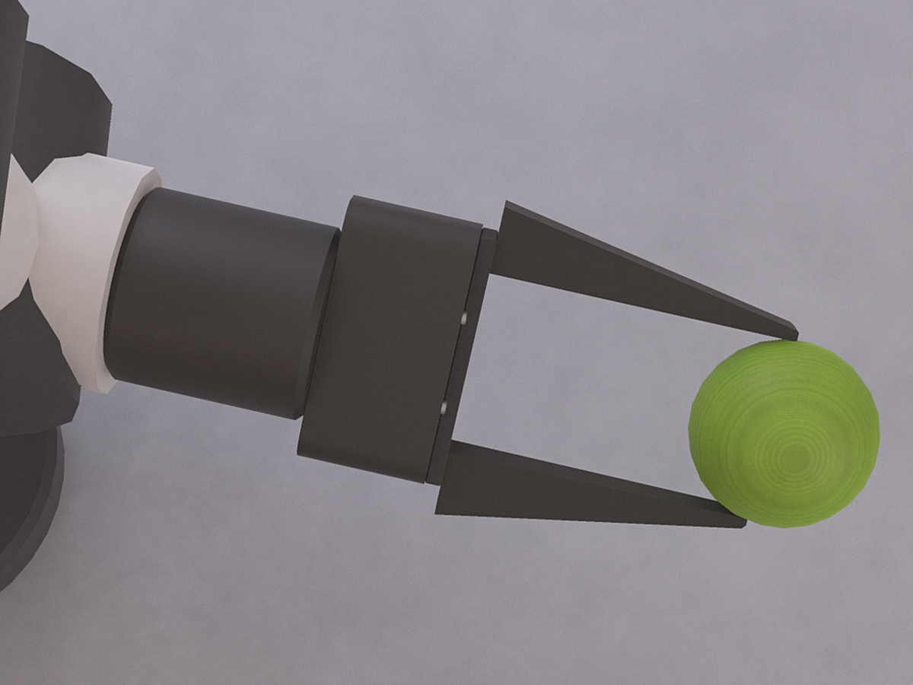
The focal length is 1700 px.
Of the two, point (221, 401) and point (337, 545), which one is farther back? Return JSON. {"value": "point (337, 545)"}
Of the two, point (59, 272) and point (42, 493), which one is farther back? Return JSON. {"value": "point (42, 493)"}
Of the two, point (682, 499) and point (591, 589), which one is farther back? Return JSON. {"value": "point (591, 589)"}
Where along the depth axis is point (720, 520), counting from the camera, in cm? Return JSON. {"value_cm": 62.4}
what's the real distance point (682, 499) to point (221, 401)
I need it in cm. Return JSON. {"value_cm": 17.3}
